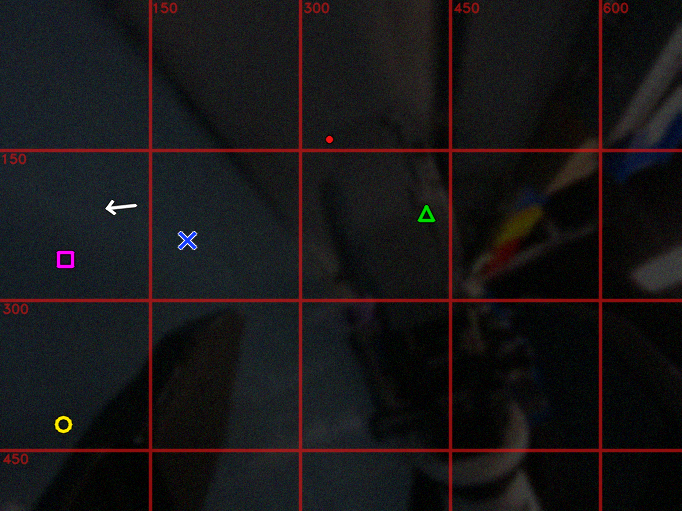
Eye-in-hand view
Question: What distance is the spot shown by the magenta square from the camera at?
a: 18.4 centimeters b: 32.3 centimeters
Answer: a

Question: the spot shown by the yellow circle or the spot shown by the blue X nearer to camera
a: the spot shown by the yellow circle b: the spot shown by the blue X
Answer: a

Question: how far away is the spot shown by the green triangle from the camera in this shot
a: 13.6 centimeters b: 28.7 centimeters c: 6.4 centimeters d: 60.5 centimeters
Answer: a

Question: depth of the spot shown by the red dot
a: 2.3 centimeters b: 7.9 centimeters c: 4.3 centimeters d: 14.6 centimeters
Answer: d

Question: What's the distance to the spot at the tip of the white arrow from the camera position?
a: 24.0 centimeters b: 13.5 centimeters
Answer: a

